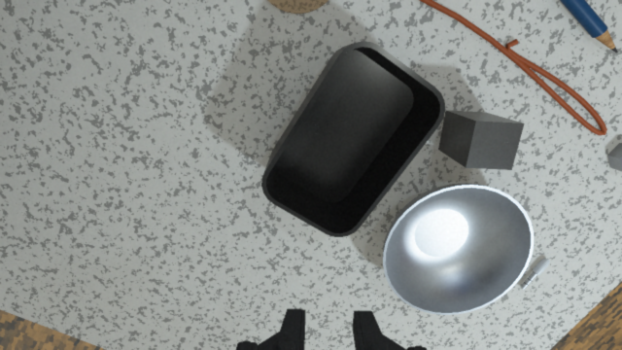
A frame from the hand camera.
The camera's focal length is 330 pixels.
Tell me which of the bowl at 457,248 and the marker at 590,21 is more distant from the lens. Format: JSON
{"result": "bowl"}

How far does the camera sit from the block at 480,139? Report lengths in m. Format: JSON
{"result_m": 0.324}

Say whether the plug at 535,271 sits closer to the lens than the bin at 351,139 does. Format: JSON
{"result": false}

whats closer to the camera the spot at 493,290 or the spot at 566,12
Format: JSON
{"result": "spot at 566,12"}

